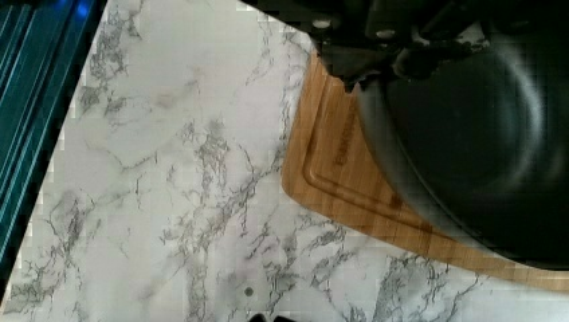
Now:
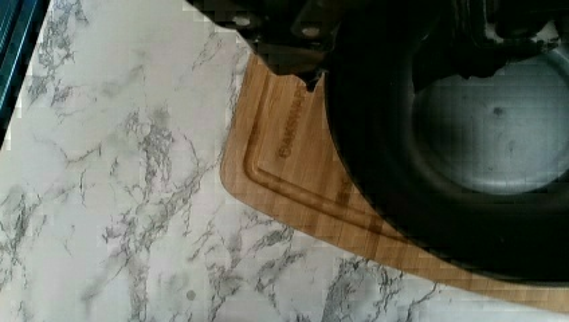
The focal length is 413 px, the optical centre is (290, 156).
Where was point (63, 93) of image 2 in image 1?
[117, 103]
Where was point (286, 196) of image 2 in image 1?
[342, 199]
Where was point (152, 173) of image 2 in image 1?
[208, 179]
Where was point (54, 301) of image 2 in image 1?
[110, 301]
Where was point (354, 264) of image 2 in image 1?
[404, 262]
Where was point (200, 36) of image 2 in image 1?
[253, 55]
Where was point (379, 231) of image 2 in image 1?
[430, 230]
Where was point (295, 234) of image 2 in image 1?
[348, 234]
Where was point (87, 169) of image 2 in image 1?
[143, 175]
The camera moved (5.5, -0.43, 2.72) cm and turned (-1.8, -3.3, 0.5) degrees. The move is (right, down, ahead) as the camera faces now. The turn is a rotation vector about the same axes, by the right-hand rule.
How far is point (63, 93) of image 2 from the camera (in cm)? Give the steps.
Match in image 1: (117, 103)
Lens distortion: small
With the camera's turn undone = (117, 103) rotated by (1.8, 3.3, -0.5) degrees = (143, 92)
Disparity in x = 143 - 63 = 80 px
Pixels from centre = 143 - 290 = -147 px
Depth = (focal length * move right - pixels from centre * move ahead) / disparity = (413 * 5.5 - (-147) * 2.72) / 80 = (2271.5 - (-399.84)) / 80 = 2671.34 / 80 = 33.4 cm
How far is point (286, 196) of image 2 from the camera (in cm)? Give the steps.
Match in image 1: (342, 199)
Lens distortion: small
With the camera's turn undone = (342, 199) rotated by (1.8, 3.3, -0.5) degrees = (367, 186)
Disparity in x = 367 - 286 = 81 px
Pixels from centre = 367 - 290 = 77 px
Depth = (focal length * move right - pixels from centre * move ahead) / disparity = (413 * 5.5 - 77 * 2.72) / 81 = (2271.5 - 209.44) / 81 = 2062.06 / 81 = 25.5 cm
